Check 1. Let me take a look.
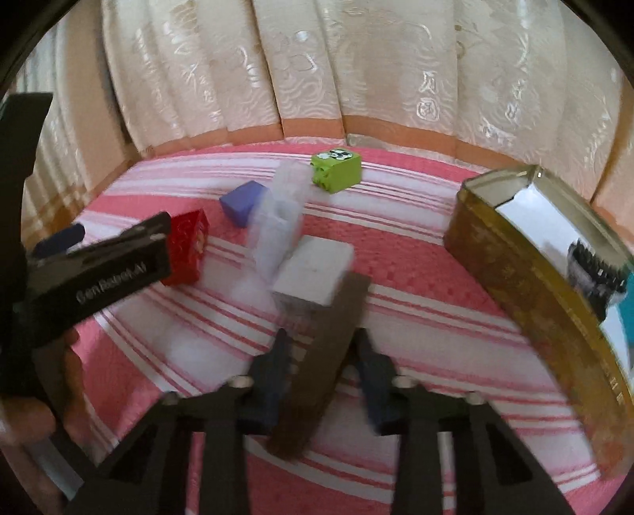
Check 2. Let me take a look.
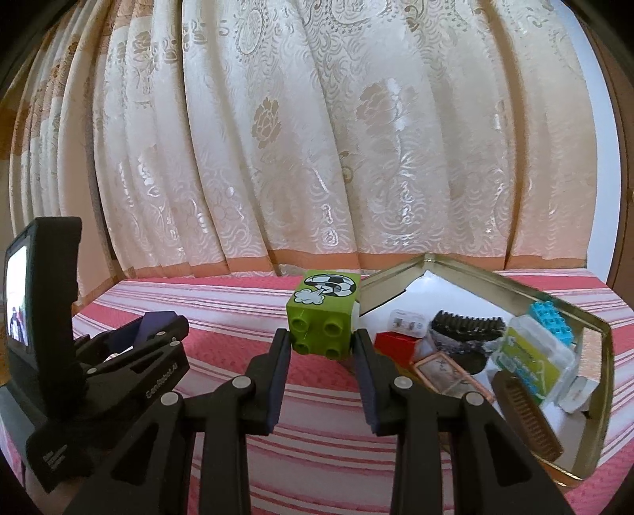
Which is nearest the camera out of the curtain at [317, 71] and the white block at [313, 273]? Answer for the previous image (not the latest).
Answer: white block
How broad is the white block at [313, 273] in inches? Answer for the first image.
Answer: 1.3
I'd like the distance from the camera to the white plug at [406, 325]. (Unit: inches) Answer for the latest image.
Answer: 8.1
